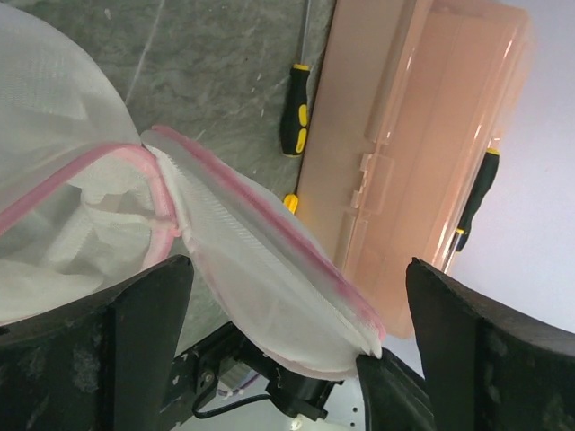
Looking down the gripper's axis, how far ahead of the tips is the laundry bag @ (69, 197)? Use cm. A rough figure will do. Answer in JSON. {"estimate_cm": 8}
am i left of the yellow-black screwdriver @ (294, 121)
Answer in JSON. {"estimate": false}
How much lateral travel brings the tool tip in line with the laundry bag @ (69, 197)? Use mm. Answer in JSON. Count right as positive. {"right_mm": -152}
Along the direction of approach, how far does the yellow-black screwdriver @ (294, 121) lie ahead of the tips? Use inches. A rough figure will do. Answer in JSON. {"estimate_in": 11}
